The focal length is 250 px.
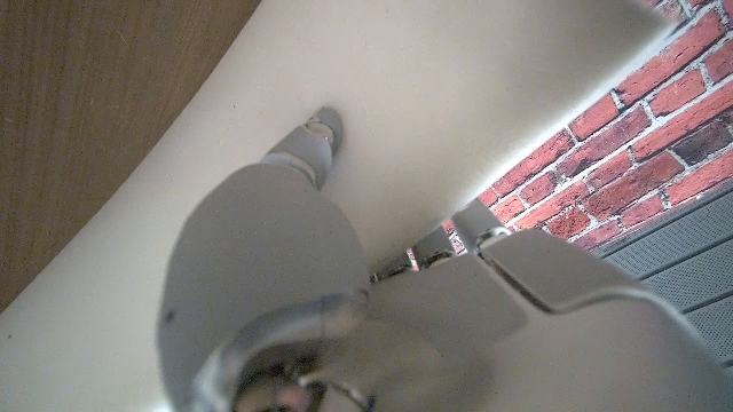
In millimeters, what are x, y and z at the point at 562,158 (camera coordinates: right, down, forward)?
(486, -120, 613)

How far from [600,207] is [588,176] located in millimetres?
92

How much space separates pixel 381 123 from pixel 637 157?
79.0cm

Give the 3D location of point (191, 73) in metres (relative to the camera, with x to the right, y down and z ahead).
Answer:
(-0.199, -0.150, 0.300)

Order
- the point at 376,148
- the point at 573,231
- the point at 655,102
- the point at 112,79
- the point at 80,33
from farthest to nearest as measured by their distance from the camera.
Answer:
the point at 573,231
the point at 655,102
the point at 112,79
the point at 80,33
the point at 376,148

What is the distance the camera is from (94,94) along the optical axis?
223 millimetres

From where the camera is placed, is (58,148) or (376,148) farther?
(58,148)

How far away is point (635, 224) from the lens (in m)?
0.66

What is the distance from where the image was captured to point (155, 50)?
24.0 centimetres

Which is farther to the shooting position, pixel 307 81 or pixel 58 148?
pixel 58 148

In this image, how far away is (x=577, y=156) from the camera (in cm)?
60.6

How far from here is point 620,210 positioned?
2.122ft

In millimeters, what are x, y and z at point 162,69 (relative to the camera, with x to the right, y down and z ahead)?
(-204, -135, 261)

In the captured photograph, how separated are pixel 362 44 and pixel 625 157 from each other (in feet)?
2.54

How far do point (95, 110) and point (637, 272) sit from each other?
1.75m

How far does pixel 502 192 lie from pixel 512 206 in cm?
4.9

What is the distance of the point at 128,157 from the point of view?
317 mm

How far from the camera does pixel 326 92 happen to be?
5.45 inches

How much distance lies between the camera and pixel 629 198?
63.2 cm

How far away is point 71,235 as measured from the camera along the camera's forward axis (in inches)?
13.04

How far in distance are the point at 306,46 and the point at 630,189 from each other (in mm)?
840

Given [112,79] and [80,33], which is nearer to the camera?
[80,33]

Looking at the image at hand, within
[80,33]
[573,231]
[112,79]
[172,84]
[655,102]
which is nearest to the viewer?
[80,33]
